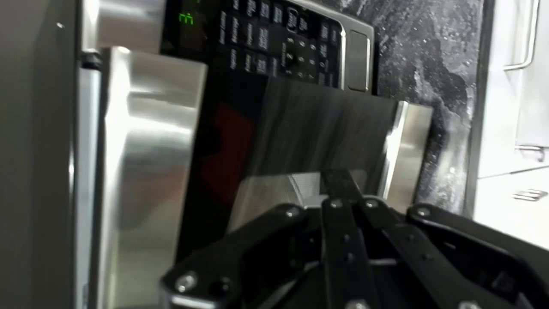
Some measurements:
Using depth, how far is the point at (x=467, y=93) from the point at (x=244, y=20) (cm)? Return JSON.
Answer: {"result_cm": 25.1}
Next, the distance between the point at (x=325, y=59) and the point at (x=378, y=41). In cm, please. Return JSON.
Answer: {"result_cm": 12.2}
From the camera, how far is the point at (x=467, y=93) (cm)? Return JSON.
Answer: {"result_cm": 34.5}
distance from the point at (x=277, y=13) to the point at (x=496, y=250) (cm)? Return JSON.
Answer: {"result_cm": 27.1}
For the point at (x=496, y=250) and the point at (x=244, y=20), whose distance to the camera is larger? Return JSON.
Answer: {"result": "point at (x=244, y=20)"}
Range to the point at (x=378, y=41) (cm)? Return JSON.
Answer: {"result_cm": 42.6}
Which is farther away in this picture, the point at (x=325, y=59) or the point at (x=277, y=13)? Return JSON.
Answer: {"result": "point at (x=325, y=59)"}
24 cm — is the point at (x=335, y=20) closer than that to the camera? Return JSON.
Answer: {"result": false}
